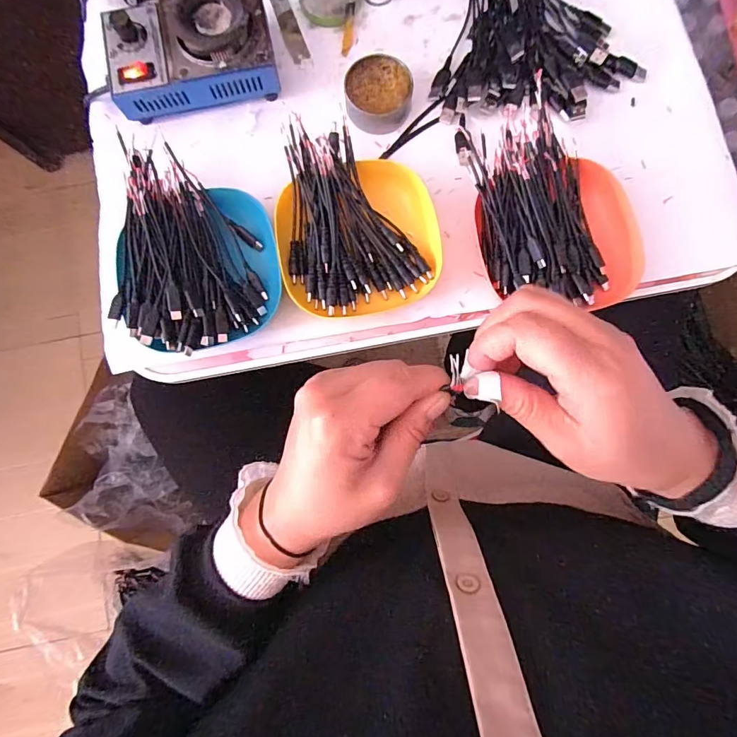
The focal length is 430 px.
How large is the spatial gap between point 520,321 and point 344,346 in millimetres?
211

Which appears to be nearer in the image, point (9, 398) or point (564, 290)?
point (564, 290)

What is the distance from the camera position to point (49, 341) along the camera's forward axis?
1069mm

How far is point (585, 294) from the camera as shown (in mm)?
358

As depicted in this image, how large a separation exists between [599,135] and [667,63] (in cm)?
10.3

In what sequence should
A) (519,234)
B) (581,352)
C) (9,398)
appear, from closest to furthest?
(581,352)
(519,234)
(9,398)

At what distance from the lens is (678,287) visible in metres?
0.391

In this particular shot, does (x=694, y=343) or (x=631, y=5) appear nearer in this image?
(x=631, y=5)

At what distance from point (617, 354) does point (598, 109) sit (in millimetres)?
339

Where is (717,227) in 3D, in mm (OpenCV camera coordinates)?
(330, -134, 396)

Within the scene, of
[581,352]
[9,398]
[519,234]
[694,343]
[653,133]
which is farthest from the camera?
[9,398]

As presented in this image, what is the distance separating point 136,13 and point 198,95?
0.291ft

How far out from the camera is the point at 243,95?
0.403 metres

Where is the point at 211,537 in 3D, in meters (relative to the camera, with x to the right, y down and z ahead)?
(-0.098, 0.105, 0.274)

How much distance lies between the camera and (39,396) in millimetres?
1084

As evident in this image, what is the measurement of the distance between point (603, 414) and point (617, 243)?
0.821ft

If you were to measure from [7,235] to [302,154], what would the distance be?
0.979 m

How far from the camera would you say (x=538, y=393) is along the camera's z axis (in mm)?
217

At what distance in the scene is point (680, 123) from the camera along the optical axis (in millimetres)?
400

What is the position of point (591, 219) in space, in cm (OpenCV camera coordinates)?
(20.3, -13.6, 38.1)

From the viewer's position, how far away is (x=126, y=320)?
0.353 metres

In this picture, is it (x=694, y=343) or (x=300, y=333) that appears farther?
(x=694, y=343)

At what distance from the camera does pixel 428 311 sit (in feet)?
1.263
